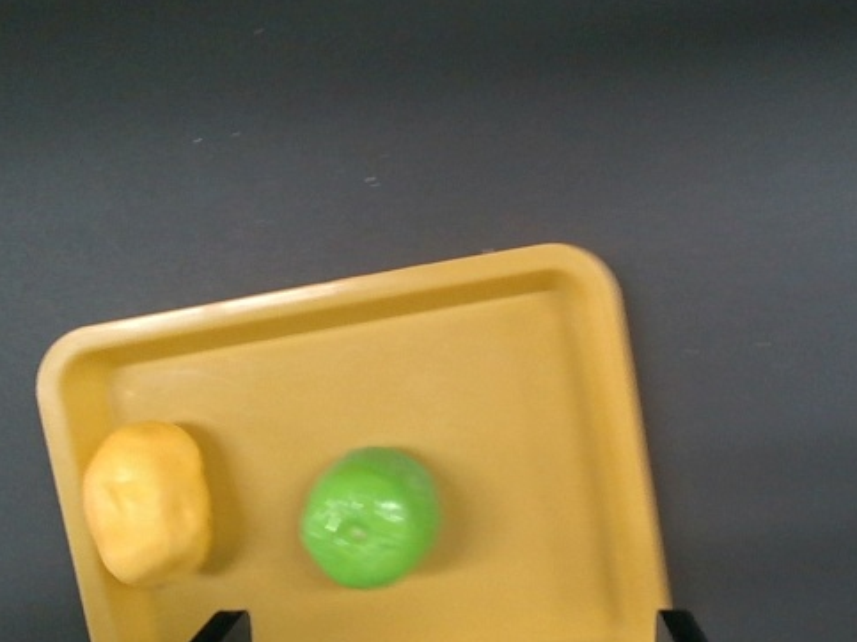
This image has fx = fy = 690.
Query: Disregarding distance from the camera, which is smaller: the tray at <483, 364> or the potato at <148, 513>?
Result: potato
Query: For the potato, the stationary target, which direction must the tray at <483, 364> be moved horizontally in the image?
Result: left
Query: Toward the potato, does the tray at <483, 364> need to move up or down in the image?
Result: down
